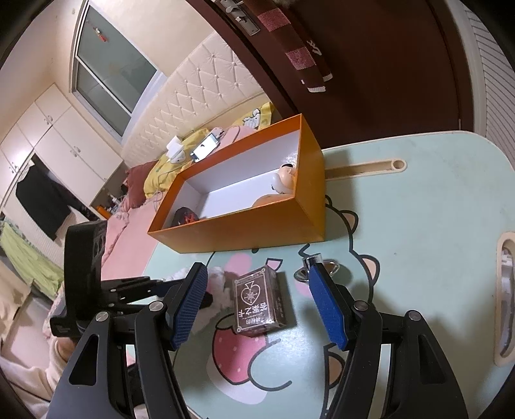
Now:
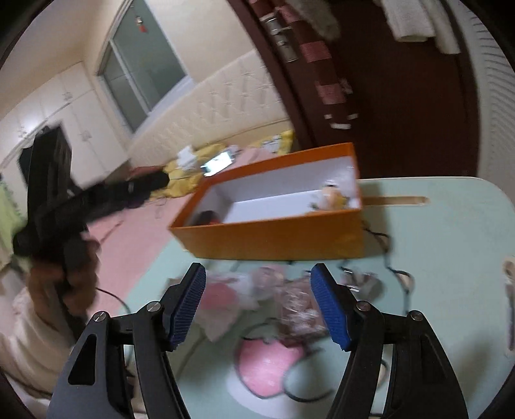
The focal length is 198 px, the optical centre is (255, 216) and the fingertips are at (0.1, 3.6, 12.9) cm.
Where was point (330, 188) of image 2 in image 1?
[285, 168]
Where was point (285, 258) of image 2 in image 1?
[250, 247]
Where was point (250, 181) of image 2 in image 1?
[215, 171]
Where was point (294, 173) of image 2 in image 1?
[256, 154]
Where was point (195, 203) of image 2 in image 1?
[171, 203]
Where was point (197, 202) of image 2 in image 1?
[172, 201]
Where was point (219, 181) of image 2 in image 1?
[190, 176]
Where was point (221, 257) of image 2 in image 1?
[198, 252]
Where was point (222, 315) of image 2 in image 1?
[204, 310]
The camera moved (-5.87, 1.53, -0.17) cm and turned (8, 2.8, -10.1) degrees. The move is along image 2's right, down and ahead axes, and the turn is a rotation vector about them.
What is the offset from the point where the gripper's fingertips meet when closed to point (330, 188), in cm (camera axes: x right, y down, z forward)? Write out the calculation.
Same point in image 1: (285, 168)
Lens distortion: too large to triangulate
Depth by eye ≈ 21.4 cm
Right of the camera ≈ 8.7 cm
Down from the camera ≈ -3.3 cm
Offset = (right, down, depth) - fingertips = (8.7, -3.3, 21.4) - (0.1, 3.6, 12.9) = (8.6, -6.9, 8.5) cm
If I closed now, would that point be between the fingertips? no
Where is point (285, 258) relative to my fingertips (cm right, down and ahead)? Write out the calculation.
Same point in image 1: (250, 247)
Lens distortion: small
Corrected for the turn = (250, 247) rotated by (-8, -2.8, 10.1) degrees = (232, 274)
Shift in x = 232 - 285 = -53 px
Pixels from centre = 232 - 255 = -23 px
Depth = (focal length * move right - pixels from centre * move ahead) / shift = (198 * (-5.87) - (-23) * (-0.17)) / (-53) = (-1162.26 - 3.91) / (-53) = -1166.17 / (-53) = 22.0 cm
Right of the camera = (x - centre x) * depth / focal length = (285 - 255) * 22.0 / 198 = 3.3 cm
Down from the camera = (y - centre y) * depth / focal length = (258 - 216) * 22.0 / 198 = 4.7 cm
Offset = (right, down, depth) - fingertips = (3.3, 4.7, 22.0) - (0.1, 3.6, 12.9) = (3.2, 1.1, 9.1) cm
If I closed now, would that point be between the fingertips? no
